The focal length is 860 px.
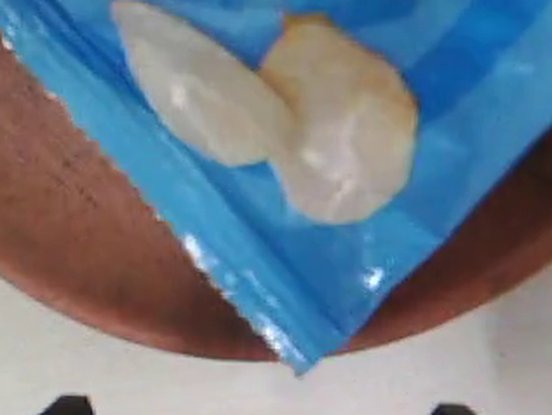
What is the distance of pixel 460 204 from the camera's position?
10.9 centimetres

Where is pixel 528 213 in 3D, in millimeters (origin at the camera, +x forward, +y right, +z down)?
(125, 36, 1)

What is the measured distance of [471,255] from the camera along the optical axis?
128 mm

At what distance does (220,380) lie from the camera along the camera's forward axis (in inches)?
6.21

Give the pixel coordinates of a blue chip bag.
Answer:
(378, 56)

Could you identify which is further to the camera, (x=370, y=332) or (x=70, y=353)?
(x=70, y=353)

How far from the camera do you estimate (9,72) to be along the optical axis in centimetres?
14.8

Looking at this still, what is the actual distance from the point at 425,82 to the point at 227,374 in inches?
2.84

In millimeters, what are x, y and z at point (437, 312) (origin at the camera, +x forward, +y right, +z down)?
(129, 24, 16)

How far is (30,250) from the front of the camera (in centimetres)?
15.0

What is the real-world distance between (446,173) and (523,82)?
14 mm

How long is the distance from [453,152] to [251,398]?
6.9 cm

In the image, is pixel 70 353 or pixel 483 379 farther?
pixel 70 353

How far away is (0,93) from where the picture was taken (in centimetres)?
15.0

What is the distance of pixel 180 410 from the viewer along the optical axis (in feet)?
0.533

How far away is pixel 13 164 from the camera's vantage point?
152 millimetres
